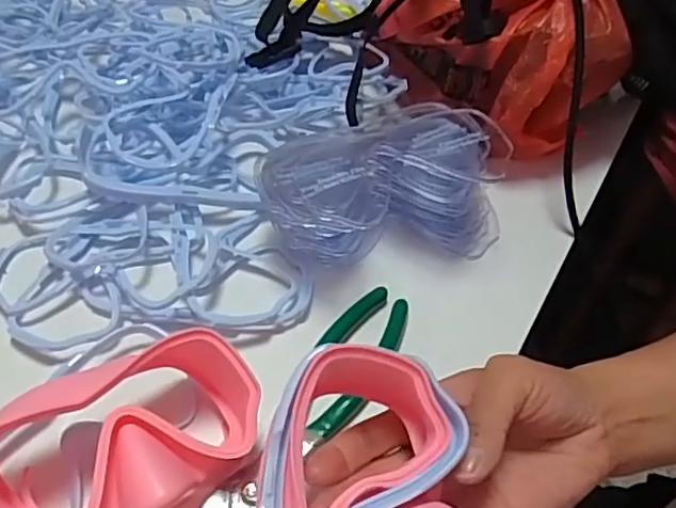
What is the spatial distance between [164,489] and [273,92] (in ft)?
1.081

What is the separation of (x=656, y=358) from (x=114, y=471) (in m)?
0.285

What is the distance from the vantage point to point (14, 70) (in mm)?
524

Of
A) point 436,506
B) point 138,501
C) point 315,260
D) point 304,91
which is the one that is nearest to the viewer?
point 436,506

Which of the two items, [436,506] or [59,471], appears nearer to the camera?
[436,506]

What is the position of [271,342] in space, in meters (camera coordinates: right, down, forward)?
(-0.041, 0.054, 0.399)

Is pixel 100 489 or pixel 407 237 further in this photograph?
pixel 407 237

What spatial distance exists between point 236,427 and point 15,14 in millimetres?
443

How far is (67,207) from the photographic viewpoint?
44.1 centimetres

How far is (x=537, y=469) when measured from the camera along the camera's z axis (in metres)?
0.294

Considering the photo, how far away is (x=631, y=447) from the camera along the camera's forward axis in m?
0.313

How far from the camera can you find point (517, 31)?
1.468 ft

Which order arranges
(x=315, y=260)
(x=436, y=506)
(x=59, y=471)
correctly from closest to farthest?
(x=436, y=506) → (x=59, y=471) → (x=315, y=260)

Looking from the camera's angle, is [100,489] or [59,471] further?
[59,471]

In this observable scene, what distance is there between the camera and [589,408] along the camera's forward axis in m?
0.302

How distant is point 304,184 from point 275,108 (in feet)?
0.492

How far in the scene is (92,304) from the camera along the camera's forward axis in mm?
409

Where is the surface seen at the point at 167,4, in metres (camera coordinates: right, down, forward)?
(-0.150, -0.220, 0.570)

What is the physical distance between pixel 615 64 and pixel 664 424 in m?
0.255

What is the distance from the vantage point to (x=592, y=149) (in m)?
0.536

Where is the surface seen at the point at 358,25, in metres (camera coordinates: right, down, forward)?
(0.018, -0.200, 0.566)

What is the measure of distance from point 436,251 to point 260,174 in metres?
0.132

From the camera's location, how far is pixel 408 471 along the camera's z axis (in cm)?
25.7
